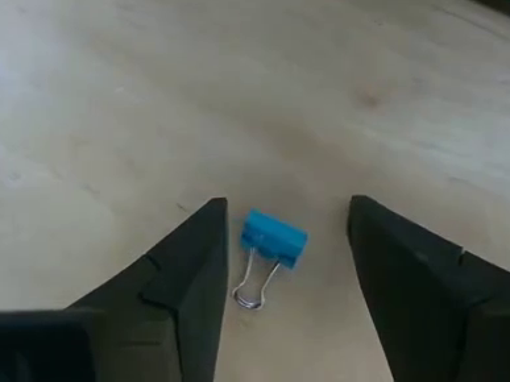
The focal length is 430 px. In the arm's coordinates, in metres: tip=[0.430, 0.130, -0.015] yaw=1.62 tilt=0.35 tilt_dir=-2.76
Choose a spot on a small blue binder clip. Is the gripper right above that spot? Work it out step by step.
Small blue binder clip: at (274, 239)
Spot straight below the gripper: (301, 218)
Gap right in the image: about -0.006 m
Gap up in the image: about -0.003 m
Image right, in the arm's axes = (cos(yaw), sin(yaw)) = (cos(1.62), sin(1.62)) = (-0.049, 0.999)
Image up, in the arm's axes = (-sin(yaw), cos(yaw)) = (-0.999, -0.049)
Move = gap right * image right + gap up * image up = -0.006 * (-0.049, 0.999) + (-0.003) * (-0.999, -0.049) = (0.003, -0.006) m
New position = tip + move = (0.430, 0.130) + (0.003, -0.006) = (0.433, 0.124) m
Length of the move = sqrt(0.003^2 + (-0.006)^2) = 0.007 m
Lined up (within 0.02 m)? 0.007 < 0.02, so yes
